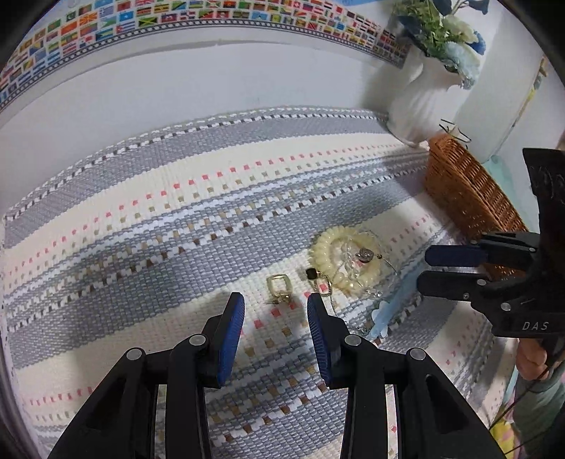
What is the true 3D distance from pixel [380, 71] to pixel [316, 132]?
20.5 cm
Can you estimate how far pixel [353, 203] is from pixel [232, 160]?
12.0 cm
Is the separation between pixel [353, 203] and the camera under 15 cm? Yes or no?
no
